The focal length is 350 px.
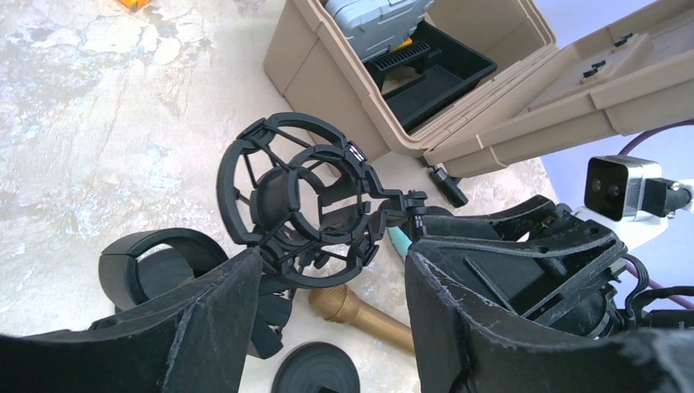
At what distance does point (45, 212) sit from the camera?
0.337 m

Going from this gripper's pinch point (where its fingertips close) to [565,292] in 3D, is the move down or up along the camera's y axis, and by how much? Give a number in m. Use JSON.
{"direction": "down", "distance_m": 0.031}

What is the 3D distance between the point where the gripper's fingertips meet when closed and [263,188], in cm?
4.9

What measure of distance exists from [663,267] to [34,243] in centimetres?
98.3

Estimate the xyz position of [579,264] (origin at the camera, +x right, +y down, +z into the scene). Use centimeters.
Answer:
(13.5, 3.9, 20.8)

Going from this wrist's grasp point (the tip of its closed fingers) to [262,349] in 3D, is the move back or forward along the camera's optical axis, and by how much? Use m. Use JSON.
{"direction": "forward", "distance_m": 0.042}

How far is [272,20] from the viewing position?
53.2 cm

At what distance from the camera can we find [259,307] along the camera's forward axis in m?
0.194

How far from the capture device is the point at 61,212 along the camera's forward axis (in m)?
0.343

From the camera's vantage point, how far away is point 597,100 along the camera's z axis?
221 mm

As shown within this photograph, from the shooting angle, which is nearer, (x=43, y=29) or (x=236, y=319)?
(x=236, y=319)

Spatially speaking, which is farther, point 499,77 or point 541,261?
point 499,77

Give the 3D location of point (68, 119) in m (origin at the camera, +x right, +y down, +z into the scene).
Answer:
(-0.299, -0.085, 0.366)

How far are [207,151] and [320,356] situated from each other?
11.13 inches

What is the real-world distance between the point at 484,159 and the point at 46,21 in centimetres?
48.4

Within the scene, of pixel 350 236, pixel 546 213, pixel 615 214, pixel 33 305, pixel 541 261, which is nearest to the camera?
pixel 350 236

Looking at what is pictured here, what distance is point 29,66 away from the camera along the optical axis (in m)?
0.362

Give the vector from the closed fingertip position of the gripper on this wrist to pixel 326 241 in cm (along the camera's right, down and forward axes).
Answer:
(-0.5, -0.4, 2.4)

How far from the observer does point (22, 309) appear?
0.311 metres

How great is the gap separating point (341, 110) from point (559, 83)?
0.275 meters

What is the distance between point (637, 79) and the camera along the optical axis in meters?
0.202

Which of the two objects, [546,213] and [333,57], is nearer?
[546,213]

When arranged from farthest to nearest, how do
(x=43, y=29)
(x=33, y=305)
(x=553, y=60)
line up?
(x=553, y=60), (x=43, y=29), (x=33, y=305)

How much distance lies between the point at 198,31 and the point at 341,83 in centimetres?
23.1

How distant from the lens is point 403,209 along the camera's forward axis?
22.1 cm

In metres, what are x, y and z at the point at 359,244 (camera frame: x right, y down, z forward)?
(0.004, 0.024, 0.190)

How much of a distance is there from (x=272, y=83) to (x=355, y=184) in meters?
0.362
